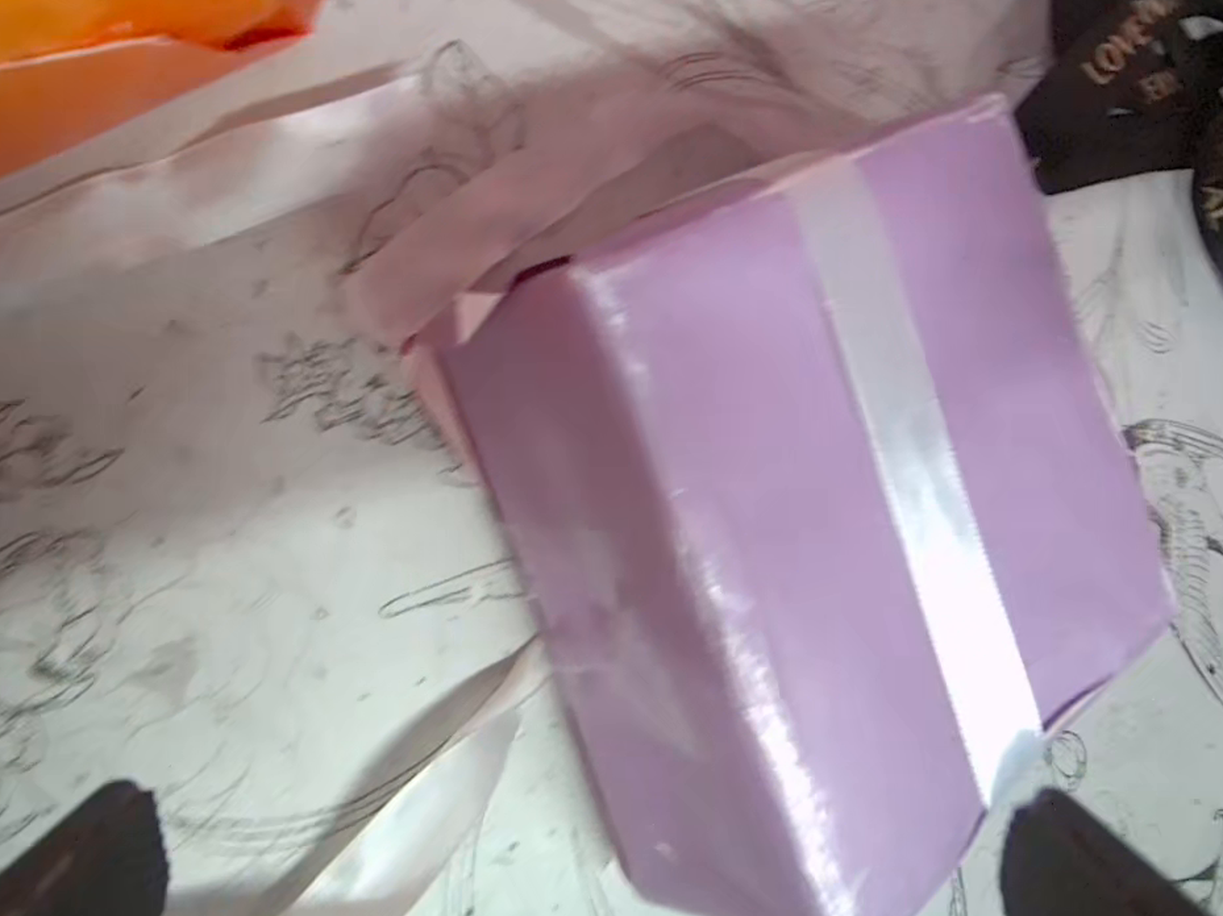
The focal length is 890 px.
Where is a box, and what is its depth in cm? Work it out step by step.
Pixel: (740, 398)
Endpoints: (706, 189), (955, 866)
Size in the image = √((955 - 706)² + (866 - 189)²) = 721 px
Physical size ≈ 13.3 cm
Distance = focal length · physical size / size in the image = 890 · 13.3 / 721 = 16.4 cm
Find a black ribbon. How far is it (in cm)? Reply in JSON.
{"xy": [1214, 41], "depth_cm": 41.3}
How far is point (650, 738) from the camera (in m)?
0.187
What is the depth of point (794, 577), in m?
0.164
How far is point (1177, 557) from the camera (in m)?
0.352
